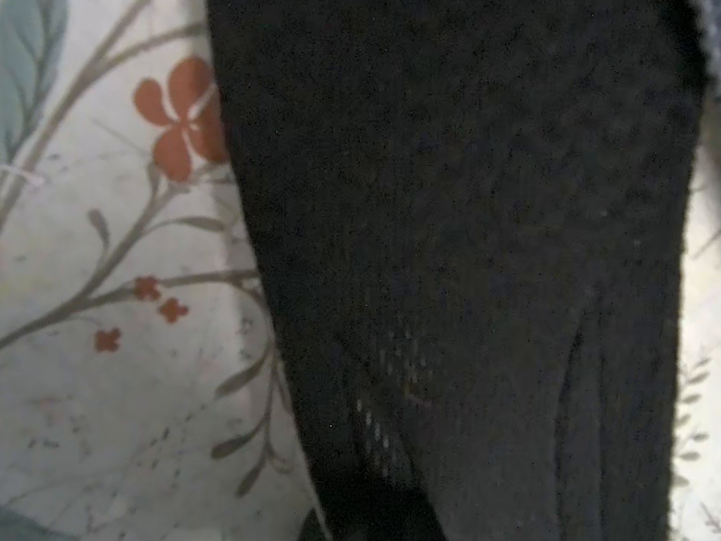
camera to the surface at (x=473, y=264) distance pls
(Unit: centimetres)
8.4
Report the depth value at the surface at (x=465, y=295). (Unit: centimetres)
8.5
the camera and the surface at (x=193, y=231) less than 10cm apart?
Yes
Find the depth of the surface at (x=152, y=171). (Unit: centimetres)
7.5
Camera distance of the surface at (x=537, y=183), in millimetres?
80
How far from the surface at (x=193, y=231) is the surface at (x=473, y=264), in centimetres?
4.5
